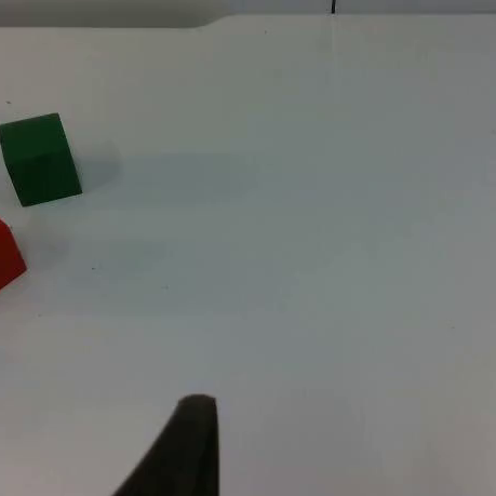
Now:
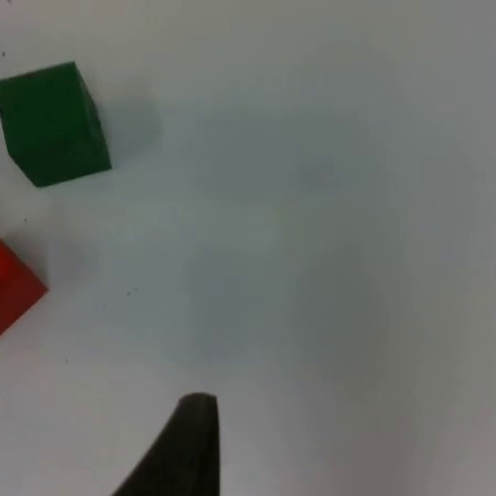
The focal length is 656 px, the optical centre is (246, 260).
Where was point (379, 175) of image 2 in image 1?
[289, 190]
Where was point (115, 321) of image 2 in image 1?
[81, 289]
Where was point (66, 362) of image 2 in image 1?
[38, 319]
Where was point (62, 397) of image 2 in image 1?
[33, 343]
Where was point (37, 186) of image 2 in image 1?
[23, 205]
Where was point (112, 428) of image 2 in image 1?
[76, 362]
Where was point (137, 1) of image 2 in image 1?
[106, 99]
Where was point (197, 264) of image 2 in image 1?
[149, 249]
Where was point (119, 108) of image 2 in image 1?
[90, 159]
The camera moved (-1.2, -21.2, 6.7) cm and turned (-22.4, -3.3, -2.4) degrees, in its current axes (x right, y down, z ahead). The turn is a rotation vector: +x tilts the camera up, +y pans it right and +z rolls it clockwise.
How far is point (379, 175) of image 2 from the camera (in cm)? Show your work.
Same point in image 1: (289, 190)
Lens distortion: small
Corrected for the turn = (289, 190) rotated by (22.4, 3.3, 2.4) degrees = (345, -94)
Shift in y = -94 - 175 = -269 px
Pixels from centre = -94 - 260 = -354 px
Depth = (focal length × move down - pixels from centre × move ahead) / shift = (656 × (-21.2) - (-354) × 6.7) / (-269) = (-13907.2 - (-2371.8)) / (-269) = -11535.4 / (-269) = 42.9 cm
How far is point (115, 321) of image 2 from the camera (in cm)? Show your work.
Same point in image 1: (81, 289)
Lens distortion: small
Corrected for the turn = (81, 289) rotated by (22.4, 3.3, 2.4) degrees = (116, 18)
Shift in y = 18 - 321 = -303 px
Pixels from centre = 18 - 260 = -242 px
Depth = (focal length × move down - pixels from centre × move ahead) / shift = (656 × (-21.2) - (-242) × 6.7) / (-303) = (-13907.2 - (-1621.4)) / (-303) = -12285.8 / (-303) = 40.5 cm
